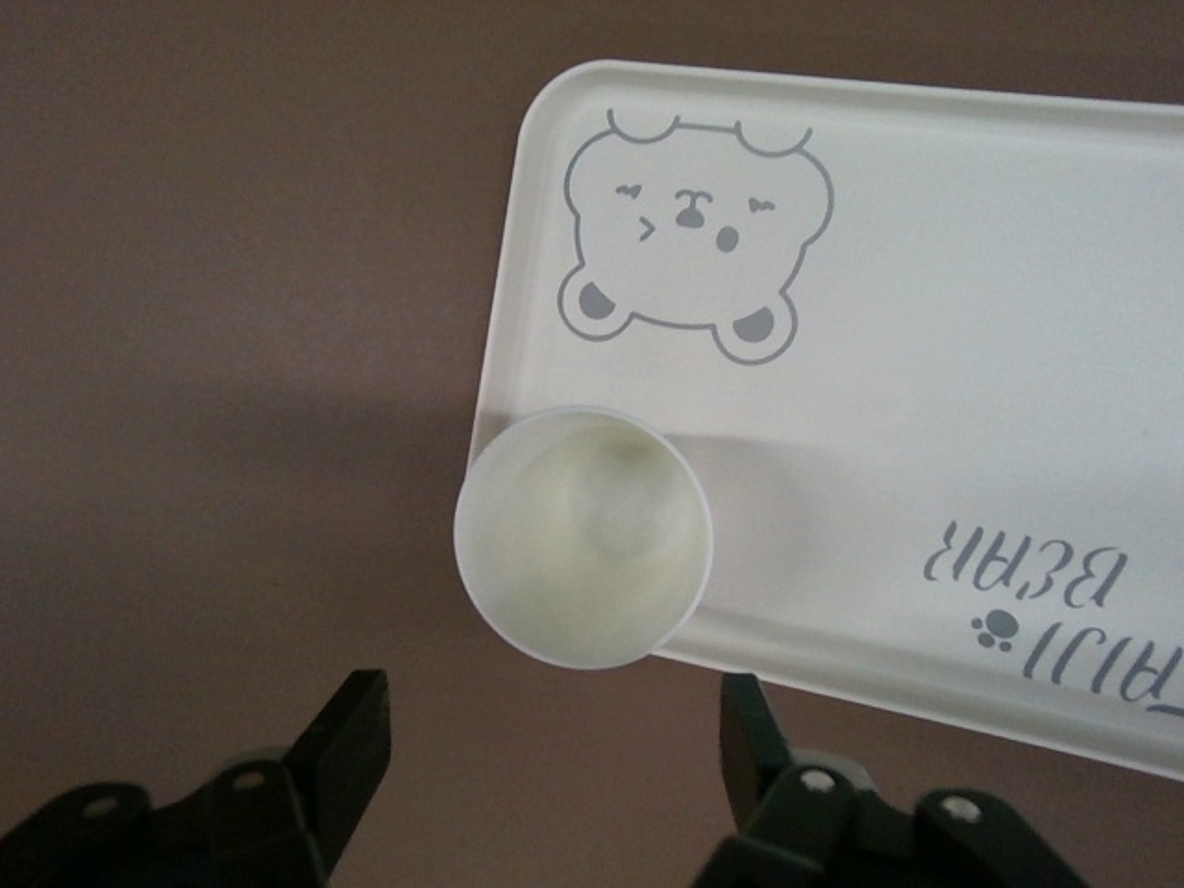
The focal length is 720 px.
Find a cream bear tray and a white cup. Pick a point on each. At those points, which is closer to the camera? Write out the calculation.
Cream bear tray: at (890, 304), depth ≈ 26.3 cm
White cup: at (581, 531), depth ≈ 29.1 cm
Depths: 26.3 < 29.1
Answer: cream bear tray
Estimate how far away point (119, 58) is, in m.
0.330
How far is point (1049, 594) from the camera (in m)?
0.257
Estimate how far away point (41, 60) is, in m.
0.339
